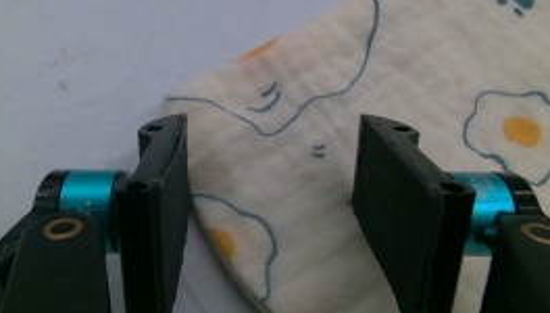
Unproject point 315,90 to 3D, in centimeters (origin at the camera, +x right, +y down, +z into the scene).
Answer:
(1.1, -1.8, 12.8)

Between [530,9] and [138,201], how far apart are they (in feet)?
0.459

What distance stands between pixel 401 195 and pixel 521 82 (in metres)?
0.079

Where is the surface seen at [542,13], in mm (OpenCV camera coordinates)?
(84, -45, 148)

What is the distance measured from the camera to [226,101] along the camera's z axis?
0.123 m

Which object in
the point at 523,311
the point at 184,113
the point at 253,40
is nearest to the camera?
the point at 523,311

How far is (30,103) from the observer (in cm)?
11.7

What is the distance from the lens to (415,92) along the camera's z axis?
0.428ft

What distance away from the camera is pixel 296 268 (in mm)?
106

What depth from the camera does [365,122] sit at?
93 mm

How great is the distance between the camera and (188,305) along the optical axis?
0.327 ft

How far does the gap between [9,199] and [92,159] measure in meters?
0.022

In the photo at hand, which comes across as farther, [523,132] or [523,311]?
[523,132]

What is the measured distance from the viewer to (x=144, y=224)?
70 mm

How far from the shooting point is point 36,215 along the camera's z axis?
0.239 feet

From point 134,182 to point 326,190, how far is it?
56 mm

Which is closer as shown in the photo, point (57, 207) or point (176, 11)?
point (57, 207)

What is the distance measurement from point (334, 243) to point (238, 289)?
2.5 centimetres

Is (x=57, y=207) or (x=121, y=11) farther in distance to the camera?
(x=121, y=11)

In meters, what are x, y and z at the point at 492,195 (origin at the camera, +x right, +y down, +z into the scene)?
(0.036, 0.006, 0.080)

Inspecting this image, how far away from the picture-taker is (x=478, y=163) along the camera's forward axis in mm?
122

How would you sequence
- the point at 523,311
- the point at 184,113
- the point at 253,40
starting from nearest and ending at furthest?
1. the point at 523,311
2. the point at 184,113
3. the point at 253,40
